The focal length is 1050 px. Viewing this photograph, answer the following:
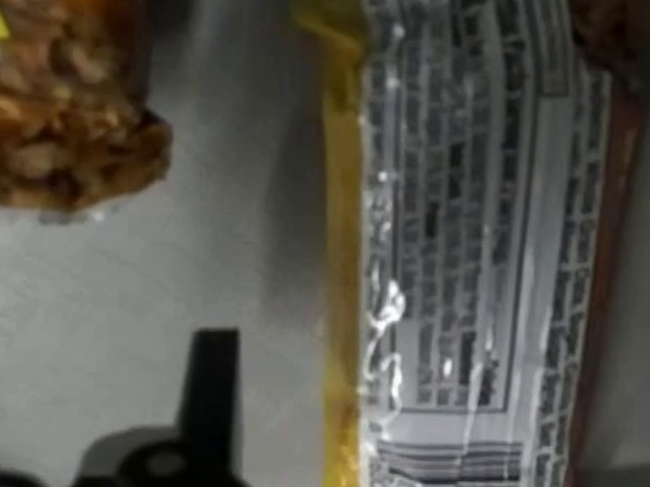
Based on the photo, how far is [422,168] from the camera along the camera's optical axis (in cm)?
14.6

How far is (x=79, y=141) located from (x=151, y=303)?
0.044m

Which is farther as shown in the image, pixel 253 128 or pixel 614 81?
pixel 253 128

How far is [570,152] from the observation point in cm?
14.4

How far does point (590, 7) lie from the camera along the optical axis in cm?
14.4

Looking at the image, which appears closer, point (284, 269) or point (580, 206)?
point (580, 206)

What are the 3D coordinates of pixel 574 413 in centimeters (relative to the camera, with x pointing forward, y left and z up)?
(16.8, -3.9, -2.7)

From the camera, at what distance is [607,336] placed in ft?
0.641

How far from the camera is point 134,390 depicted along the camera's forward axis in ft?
0.645

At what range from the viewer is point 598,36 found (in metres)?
0.143

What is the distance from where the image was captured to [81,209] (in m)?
0.148

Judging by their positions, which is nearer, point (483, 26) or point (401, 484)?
point (483, 26)

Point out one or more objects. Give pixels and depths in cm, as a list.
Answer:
- barcoded granola bar [465, 253]: 15.1 cm

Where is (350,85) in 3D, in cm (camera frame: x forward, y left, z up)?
(14.6, -0.3, 2.2)

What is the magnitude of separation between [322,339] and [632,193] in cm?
6.0

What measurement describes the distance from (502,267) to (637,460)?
82mm

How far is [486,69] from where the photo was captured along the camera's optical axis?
0.464 ft
